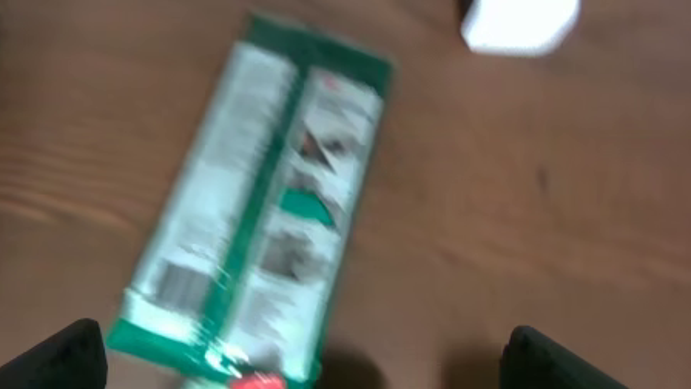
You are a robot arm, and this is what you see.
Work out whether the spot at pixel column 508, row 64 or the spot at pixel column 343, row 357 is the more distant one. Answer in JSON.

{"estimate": "spot at pixel column 508, row 64"}

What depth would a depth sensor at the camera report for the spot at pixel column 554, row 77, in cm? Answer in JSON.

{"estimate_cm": 48.9}

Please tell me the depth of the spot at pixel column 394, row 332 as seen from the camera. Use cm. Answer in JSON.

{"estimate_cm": 39.6}

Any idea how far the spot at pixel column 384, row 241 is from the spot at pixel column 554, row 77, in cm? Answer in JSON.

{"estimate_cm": 23.6}

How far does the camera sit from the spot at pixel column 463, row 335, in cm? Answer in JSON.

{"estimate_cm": 40.6}

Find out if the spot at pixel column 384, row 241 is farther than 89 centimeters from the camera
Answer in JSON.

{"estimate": false}

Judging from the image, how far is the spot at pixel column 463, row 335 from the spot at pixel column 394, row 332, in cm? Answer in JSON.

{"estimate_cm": 5.6}

